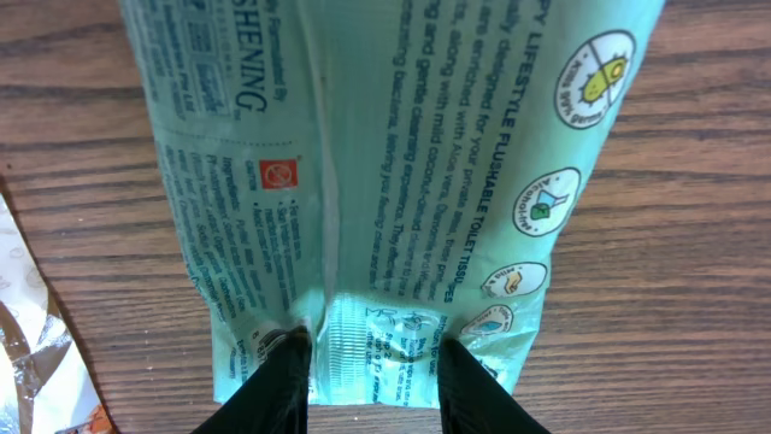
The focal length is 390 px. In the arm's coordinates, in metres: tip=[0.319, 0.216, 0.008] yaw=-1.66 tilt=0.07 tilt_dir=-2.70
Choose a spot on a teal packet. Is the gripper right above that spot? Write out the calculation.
Teal packet: at (381, 130)
Where the gripper would land: (381, 353)
Offset right in the picture ≈ 0.000 m
Offset up in the picture ≈ 0.055 m
Picture right, in the arm's axes = (cos(yaw), sin(yaw)) = (cos(-1.66), sin(-1.66)) = (-0.089, -0.996)
Picture up, in the arm's axes = (-sin(yaw), cos(yaw)) = (0.996, -0.089)
Move = offset right × picture right + offset up × picture up = 0.000 × (-0.089, -0.996) + 0.055 × (0.996, -0.089) = (0.055, -0.005) m
New position = tip + move = (0.319, 0.216) + (0.055, -0.005) = (0.374, 0.211) m
Distance to move = √(0.055² + (-0.005)²) = 0.055 m
Lined up (within 0.02 m)? 0.055 ≥ 0.02, so no
